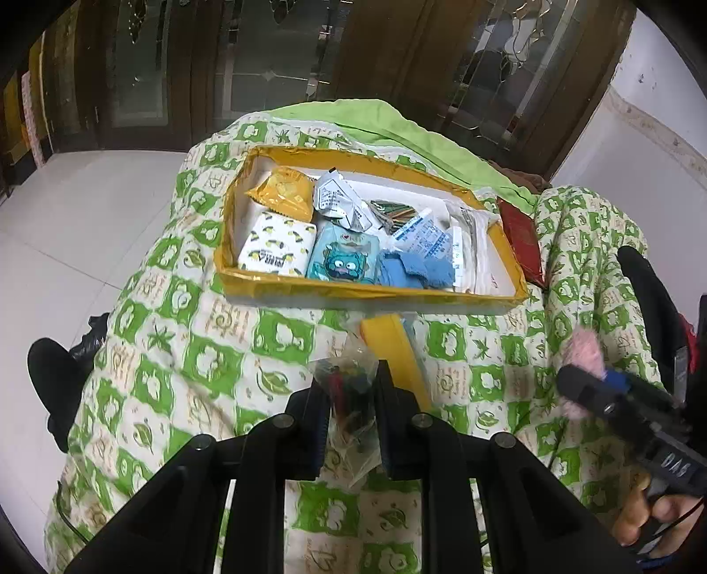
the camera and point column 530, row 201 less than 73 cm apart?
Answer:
yep
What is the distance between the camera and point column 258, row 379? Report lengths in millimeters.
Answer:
I'd say 176 mm.
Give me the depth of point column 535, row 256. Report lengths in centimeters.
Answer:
The depth is 33.0 cm.
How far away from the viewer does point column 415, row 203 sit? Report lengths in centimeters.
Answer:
Looks like 33.2 cm.
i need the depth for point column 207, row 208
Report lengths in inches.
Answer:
Around 9.9 in.
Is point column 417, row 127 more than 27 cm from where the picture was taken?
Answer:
yep
